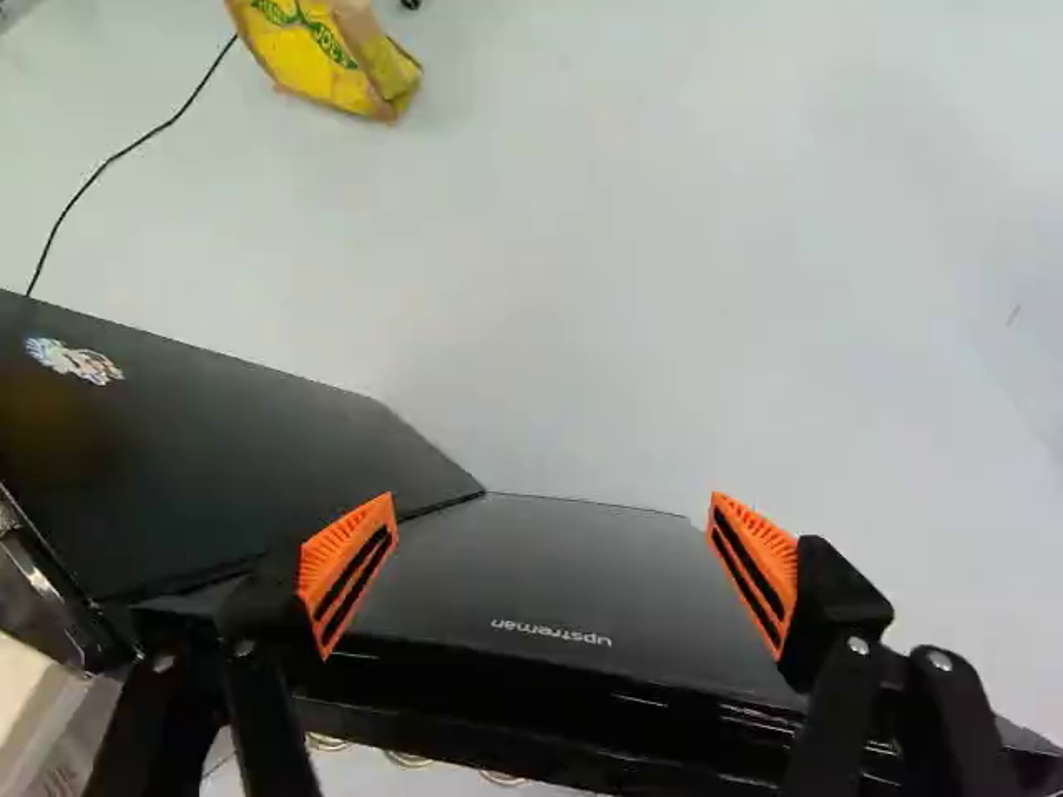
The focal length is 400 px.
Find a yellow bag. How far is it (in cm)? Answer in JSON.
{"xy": [324, 57], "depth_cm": 100.9}
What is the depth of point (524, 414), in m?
0.997
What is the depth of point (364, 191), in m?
1.123
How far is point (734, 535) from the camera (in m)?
0.154
